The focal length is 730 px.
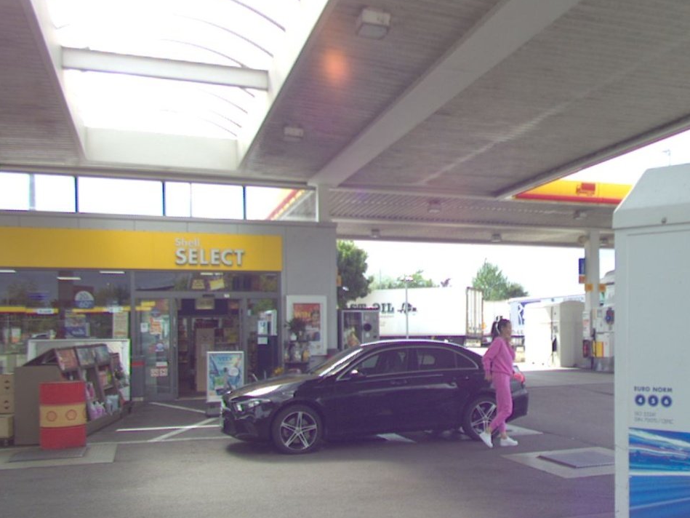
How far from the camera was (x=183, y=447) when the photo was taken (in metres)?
10.4

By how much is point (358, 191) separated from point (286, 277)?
9.45 ft

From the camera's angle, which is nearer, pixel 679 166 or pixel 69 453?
pixel 679 166

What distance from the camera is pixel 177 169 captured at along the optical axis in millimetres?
16358

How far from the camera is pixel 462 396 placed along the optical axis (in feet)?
34.1

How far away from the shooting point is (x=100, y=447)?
10.3 meters

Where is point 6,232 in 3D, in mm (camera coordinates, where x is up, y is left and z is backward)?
(490, 6857, -15881)

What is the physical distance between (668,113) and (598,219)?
21113mm

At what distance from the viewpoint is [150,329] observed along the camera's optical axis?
1653cm

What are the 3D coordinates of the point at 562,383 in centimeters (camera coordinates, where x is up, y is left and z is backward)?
(-339, -610, -1961)

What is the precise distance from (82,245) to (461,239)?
52.9 feet

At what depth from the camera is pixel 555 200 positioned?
1953cm

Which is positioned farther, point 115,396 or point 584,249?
point 584,249

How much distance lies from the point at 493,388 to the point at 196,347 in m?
10.8

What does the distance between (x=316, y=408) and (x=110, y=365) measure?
216 inches

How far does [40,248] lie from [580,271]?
1757cm

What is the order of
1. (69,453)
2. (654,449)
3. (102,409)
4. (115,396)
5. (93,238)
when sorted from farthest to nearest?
(93,238) → (115,396) → (102,409) → (69,453) → (654,449)

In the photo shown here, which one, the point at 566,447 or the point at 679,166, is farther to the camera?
the point at 566,447

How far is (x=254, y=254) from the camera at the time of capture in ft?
56.1

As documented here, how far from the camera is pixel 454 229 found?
1011 inches

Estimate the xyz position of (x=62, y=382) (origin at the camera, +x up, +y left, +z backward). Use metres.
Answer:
(-1.77, 4.07, -11.04)

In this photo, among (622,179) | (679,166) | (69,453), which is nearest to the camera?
(679,166)

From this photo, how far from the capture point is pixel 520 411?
10242mm
